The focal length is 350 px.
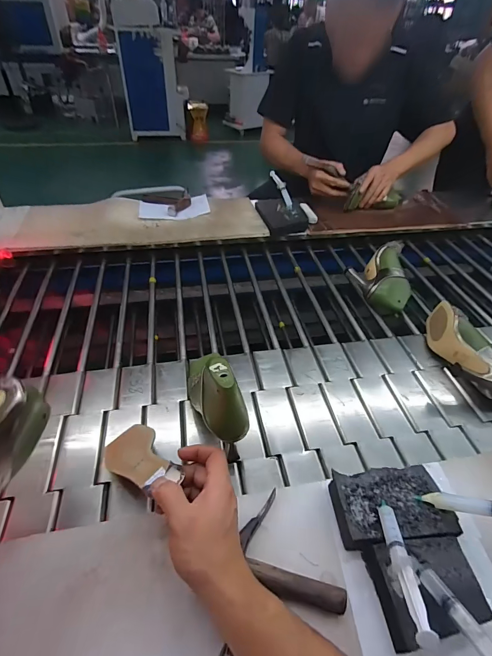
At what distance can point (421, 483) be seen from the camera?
1.419 feet

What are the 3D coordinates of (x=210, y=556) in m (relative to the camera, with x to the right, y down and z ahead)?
(-0.032, 0.204, 0.309)

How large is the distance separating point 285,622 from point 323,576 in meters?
0.108

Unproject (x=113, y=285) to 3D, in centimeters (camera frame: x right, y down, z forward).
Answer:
(-43.2, -13.7, 113.0)

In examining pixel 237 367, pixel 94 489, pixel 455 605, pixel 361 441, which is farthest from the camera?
pixel 237 367

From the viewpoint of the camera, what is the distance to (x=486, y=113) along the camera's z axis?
1.236m

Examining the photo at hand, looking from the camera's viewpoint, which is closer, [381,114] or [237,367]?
[237,367]

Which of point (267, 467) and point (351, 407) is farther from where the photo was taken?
point (351, 407)

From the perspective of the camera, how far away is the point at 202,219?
1024mm

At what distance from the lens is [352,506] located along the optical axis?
1.351 feet

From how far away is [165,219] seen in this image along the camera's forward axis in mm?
1023

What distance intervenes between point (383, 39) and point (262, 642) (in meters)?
1.289

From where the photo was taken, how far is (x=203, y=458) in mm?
394

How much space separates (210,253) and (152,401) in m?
0.507

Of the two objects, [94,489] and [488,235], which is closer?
[94,489]

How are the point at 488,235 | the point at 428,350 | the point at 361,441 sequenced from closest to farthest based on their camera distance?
the point at 361,441
the point at 428,350
the point at 488,235

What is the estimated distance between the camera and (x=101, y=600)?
35.9 cm

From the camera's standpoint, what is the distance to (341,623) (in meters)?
0.350

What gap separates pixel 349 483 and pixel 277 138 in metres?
1.150

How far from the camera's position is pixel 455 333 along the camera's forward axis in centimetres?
68.0

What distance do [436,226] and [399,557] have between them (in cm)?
107.1

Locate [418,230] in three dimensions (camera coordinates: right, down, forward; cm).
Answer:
(55.2, -31.2, 113.6)

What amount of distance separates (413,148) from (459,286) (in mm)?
519
